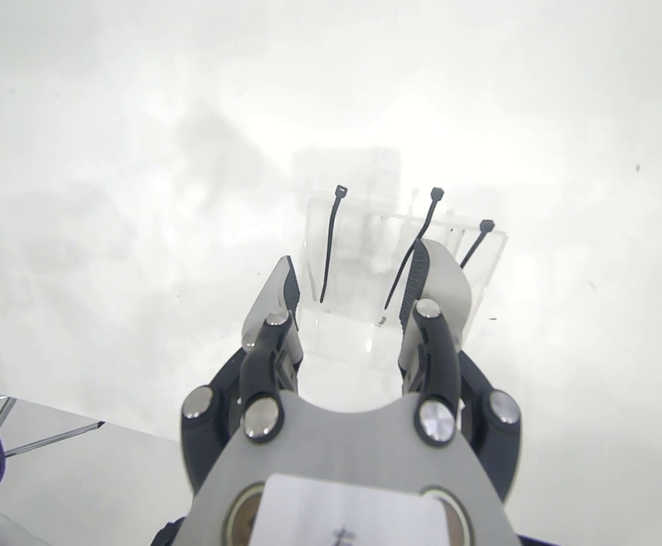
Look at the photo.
| depth of the point at [285, 62] | 13 centimetres |
| estimated depth of the point at [426, 192] | 14 centimetres |
| spatial distance the point at [146, 28] to the point at [426, 192] | 19 centimetres |
| real distance the point at [213, 100] to the point at [285, 62] | 5 centimetres |
| direct distance the point at [512, 246]–the point at [563, 276] | 4 centimetres |
| camera depth of the point at [218, 133] | 15 centimetres |
| the point at [146, 28] distance from viewpoint | 14 centimetres |
| the point at [563, 276] camera depth | 15 centimetres |
